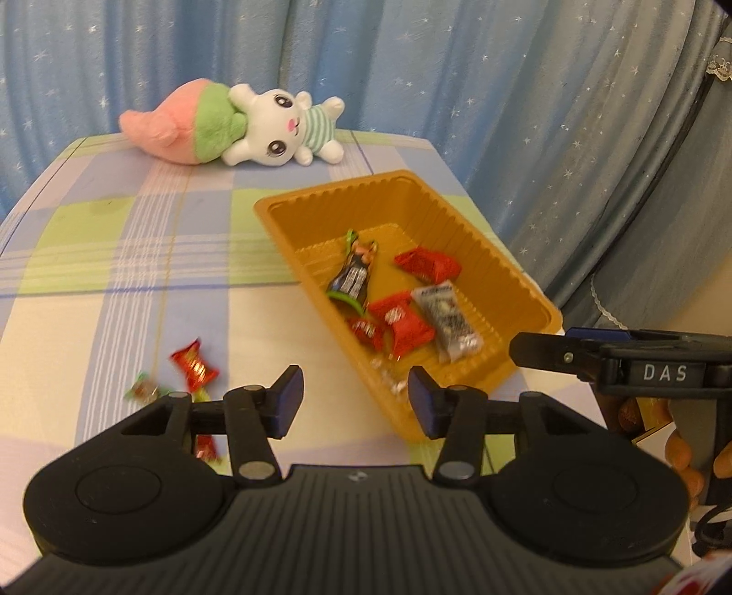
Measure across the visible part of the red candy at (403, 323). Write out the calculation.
Actual size ≈ 5.7 cm
Edge pixels: (389, 296), (416, 347)
Apparent size = √((416 - 389)² + (347 - 296)²) = 58 px
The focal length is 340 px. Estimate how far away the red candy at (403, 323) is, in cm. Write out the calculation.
Depth = focal length · actual size / apparent size = 340 · 5.7 / 58 = 33.4 cm
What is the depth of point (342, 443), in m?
0.258
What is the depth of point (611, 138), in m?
0.809
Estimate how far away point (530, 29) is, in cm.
56.6
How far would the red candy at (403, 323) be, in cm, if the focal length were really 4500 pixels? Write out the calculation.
Depth = focal length · actual size / apparent size = 4500 · 5.7 / 58 = 442.2 cm
